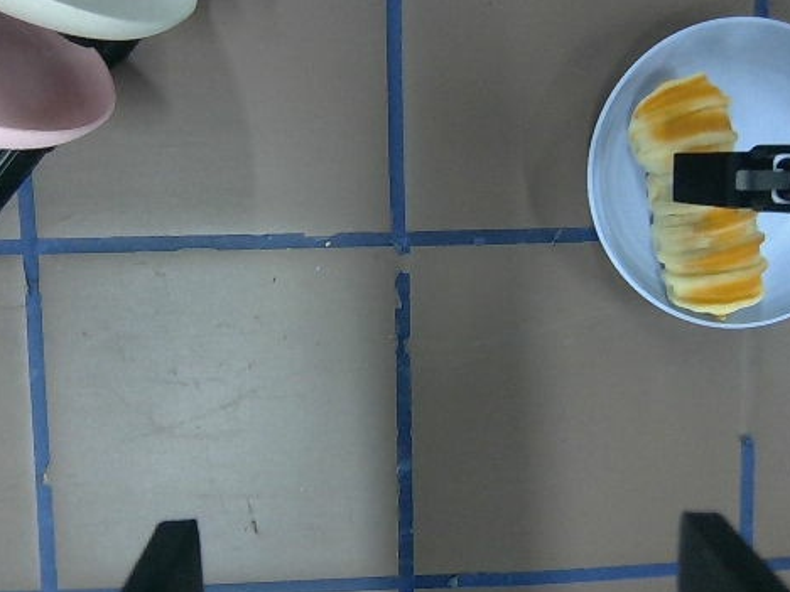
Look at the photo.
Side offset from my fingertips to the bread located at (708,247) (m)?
Right 0.192 m.

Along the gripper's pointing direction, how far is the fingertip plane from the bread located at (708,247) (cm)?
About 33.0 cm.

